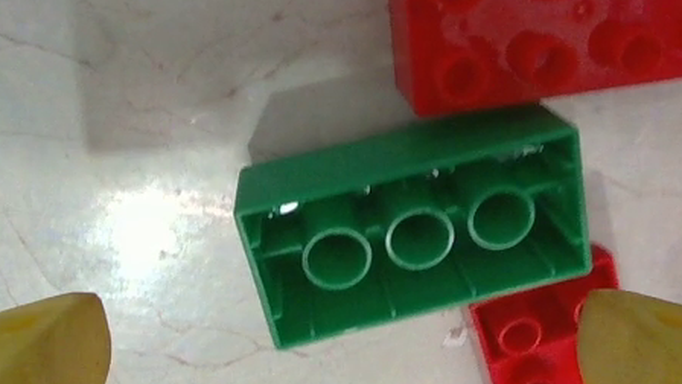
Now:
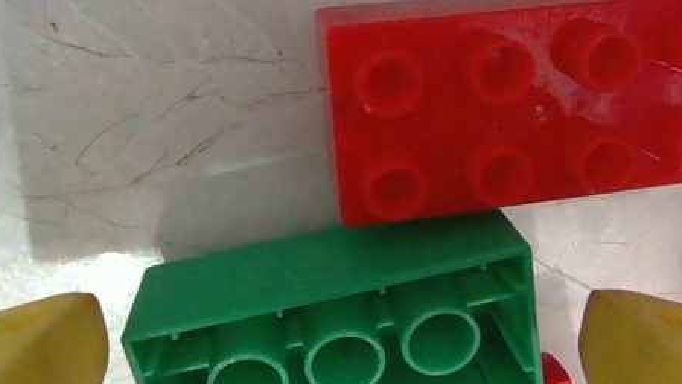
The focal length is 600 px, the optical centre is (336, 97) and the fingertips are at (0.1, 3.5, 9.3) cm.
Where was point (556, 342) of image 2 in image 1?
[597, 235]
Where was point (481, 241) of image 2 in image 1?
[536, 125]
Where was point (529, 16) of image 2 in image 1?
out of view
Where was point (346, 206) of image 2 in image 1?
[419, 97]
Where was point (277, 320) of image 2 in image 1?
[362, 200]
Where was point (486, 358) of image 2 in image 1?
[537, 241]
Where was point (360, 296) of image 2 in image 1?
[432, 178]
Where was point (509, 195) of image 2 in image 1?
[557, 86]
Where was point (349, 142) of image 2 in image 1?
[422, 40]
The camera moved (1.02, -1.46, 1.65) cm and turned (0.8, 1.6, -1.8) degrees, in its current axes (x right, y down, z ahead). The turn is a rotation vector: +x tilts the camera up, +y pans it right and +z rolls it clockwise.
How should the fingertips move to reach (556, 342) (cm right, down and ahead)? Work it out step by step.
Same point in image 1: (597, 235)
Lens distortion: small
With the camera's turn undone = (597, 235) rotated by (-0.8, -1.6, 1.8) degrees = (574, 250)
Disparity in y = 250 - 342 = -92 px
Pixels from centre = 250 - 97 = 153 px
Depth = (focal length * move down - pixels from centre * move ahead) / disparity = (600 * (-1.46) - 153 * 1.65) / (-92) = (-876 - 252.45) / (-92) = -1128.45 / (-92) = 12.3 cm
Right of the camera = (x - centre x) * depth / focal length = (556 - 336) * 12.3 / 600 = 4.5 cm
Down from the camera = (y - centre y) * depth / focal length = (342 - 97) * 12.3 / 600 = 5.0 cm
Offset = (right, down, depth) - fingertips = (4.5, 5.0, 12.3) - (0.1, 3.5, 9.3) = (4.4, 1.5, 3.0) cm
If I closed now, would that point be between the fingertips? no
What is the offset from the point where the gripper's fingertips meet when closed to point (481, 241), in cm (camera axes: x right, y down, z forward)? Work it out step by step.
Same point in image 1: (536, 125)
Lens distortion: small
With the camera's turn undone = (536, 125) rotated by (-0.8, -1.6, 1.8) degrees = (517, 139)
Disparity in y = 139 - 241 = -102 px
Pixels from centre = 139 - 97 = 42 px
Depth = (focal length * move down - pixels from centre * move ahead) / disparity = (600 * (-1.46) - 42 * 1.65) / (-102) = (-876 - 69.3) / (-102) = -945.3 / (-102) = 9.3 cm
Right of the camera = (x - centre x) * depth / focal length = (481 - 336) * 9.3 / 600 = 2.2 cm
Down from the camera = (y - centre y) * depth / focal length = (241 - 97) * 9.3 / 600 = 2.2 cm
Offset = (right, down, depth) - fingertips = (2.2, 2.2, 9.3) - (0.1, 3.5, 9.3) = (2.1, -1.3, 0.0) cm
If I closed now, would that point be between the fingertips? maybe
